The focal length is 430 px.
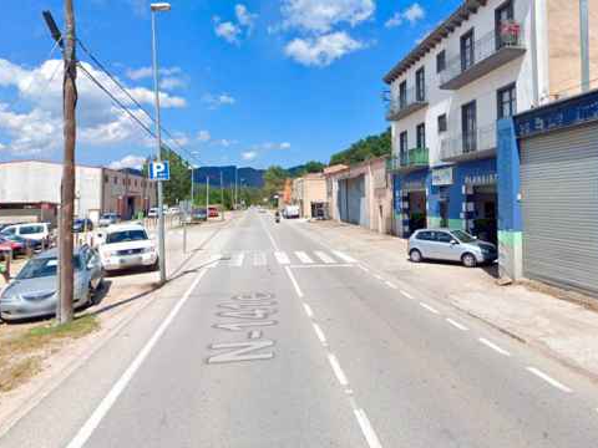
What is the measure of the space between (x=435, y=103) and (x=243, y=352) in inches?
841

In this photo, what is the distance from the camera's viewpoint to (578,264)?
10777 millimetres

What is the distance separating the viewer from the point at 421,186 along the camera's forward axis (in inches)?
1054

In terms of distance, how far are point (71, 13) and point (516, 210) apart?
13.0 metres

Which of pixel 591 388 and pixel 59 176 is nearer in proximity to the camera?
pixel 591 388

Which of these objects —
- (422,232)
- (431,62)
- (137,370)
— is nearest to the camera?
(137,370)

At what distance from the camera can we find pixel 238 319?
31.8ft

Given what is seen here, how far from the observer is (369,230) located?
37.6 m

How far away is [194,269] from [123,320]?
26.6ft

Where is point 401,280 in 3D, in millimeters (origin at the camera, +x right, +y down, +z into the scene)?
(3483, 1910, 14424)

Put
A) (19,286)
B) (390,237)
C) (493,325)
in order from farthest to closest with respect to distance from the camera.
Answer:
(390,237), (19,286), (493,325)

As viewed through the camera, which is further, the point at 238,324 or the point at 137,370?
the point at 238,324

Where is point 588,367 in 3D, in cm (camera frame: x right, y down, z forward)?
(437, 217, 624)

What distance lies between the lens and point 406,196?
98.7 feet

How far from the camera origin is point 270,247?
26615mm

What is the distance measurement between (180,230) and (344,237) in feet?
60.4

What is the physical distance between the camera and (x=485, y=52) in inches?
738

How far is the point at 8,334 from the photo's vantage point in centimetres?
968

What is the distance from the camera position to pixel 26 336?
8946mm

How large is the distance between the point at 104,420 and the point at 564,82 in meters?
18.3

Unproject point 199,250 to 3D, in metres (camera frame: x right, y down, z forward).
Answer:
(-5.68, 1.55, 25.66)

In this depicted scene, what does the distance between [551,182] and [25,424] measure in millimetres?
12642

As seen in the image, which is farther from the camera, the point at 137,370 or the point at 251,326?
the point at 251,326
